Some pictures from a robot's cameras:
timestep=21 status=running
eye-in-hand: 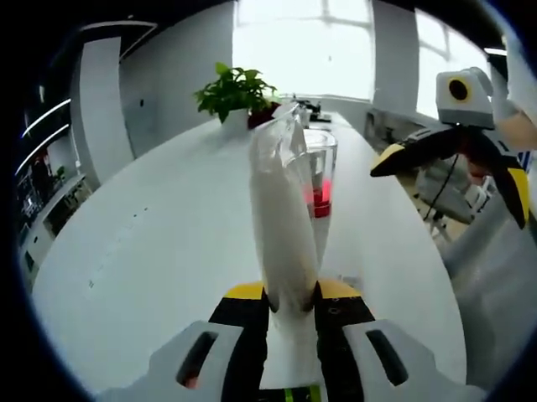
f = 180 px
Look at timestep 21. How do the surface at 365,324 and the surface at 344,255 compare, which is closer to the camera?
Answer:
the surface at 365,324
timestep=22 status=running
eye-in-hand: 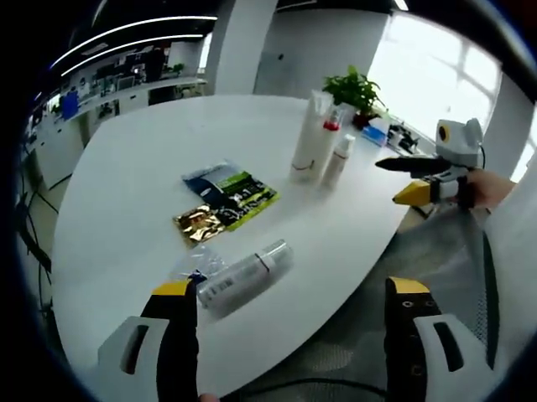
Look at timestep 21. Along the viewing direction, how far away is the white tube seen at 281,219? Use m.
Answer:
about 0.065 m
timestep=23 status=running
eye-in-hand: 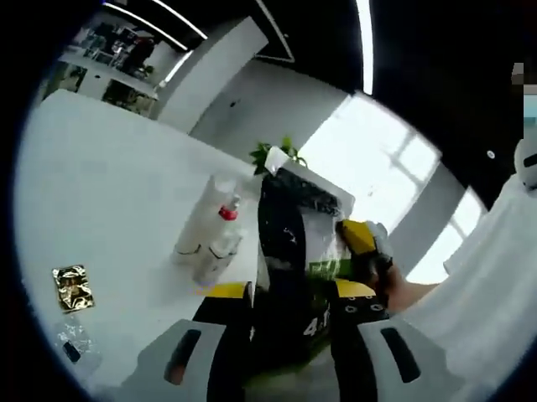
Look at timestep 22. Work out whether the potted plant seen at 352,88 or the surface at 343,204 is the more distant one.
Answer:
the potted plant seen at 352,88
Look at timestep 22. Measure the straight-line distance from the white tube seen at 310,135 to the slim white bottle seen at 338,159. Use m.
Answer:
about 0.073 m
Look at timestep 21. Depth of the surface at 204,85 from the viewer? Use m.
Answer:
about 1.710 m
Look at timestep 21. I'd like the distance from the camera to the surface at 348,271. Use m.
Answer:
about 0.205 m
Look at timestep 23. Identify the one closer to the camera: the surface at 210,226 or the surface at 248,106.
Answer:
the surface at 210,226
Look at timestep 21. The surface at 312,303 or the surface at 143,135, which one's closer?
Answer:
the surface at 312,303
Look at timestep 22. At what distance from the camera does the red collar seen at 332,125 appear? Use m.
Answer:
about 0.311 m
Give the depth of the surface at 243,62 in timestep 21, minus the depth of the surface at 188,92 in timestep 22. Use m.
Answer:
-0.989 m
